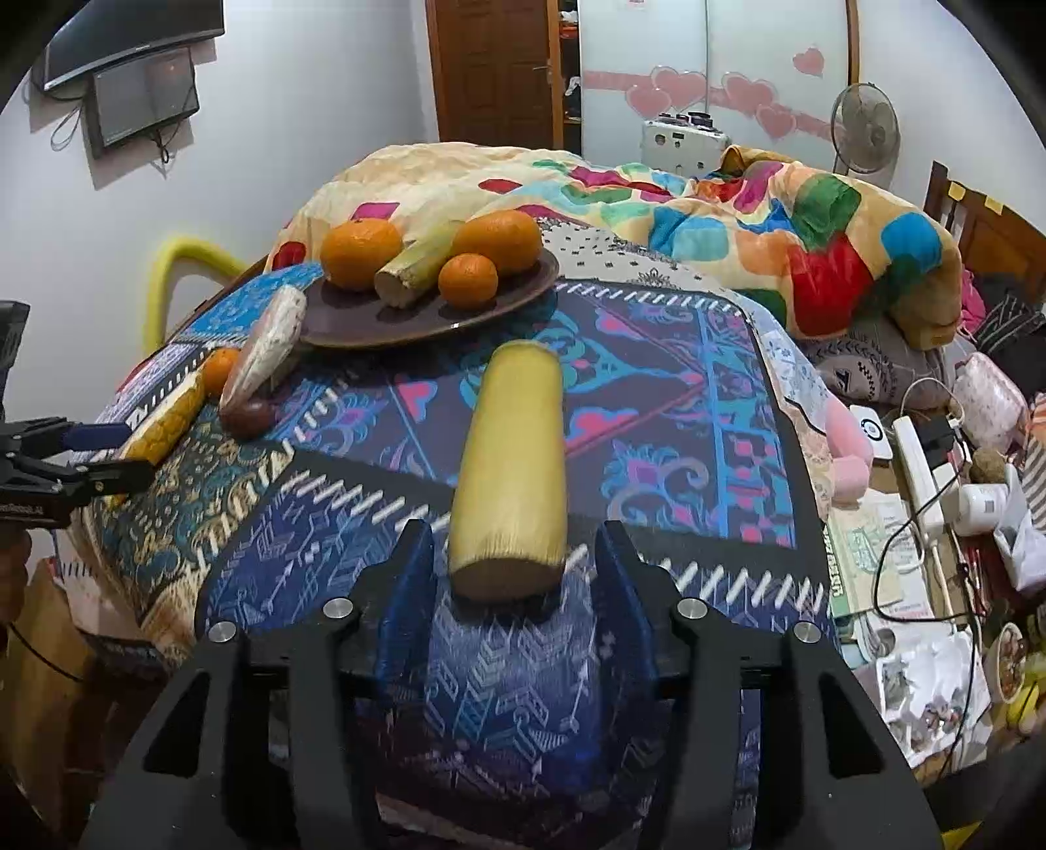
Query: The dark round plate seen at x=339, y=320 doesn't move. Which way, right or left, does the pale yellow-green fruit seen at x=506, y=547 need to travel in the image to reach it?
A. right
B. left
Result: B
Query: quick one: does the dark round plate seen at x=339, y=320 move right or left to get to the large orange seen at x=506, y=237?
A. right
B. left
Result: A
Query: To reach where the pale yellow-green fruit seen at x=506, y=547 sits, must the large orange seen at x=506, y=237 move closer to the camera or farther from the camera?
A. closer
B. farther
Result: A
Query: The dark round plate seen at x=339, y=320 is fixed. To meet it, should the pale yellow-green fruit seen at x=506, y=547 go farther from the camera or closer to the camera? Choose one of those two.
A. farther
B. closer
Result: A
Query: Is the pale yellow-green fruit seen at x=506, y=547 too wide to fit in a gripper that opens to 2.4 inches?
A. No
B. Yes
Result: A
Query: From the dark round plate seen at x=339, y=320, is the pale yellow-green fruit seen at x=506, y=547 down or up in the frame?
A. down
B. up
Result: A
Query: To be placed on the pale yellow-green fruit seen at x=506, y=547, does the large orange seen at x=506, y=237 have to go down or up in the frame?
A. up
B. down
Result: B
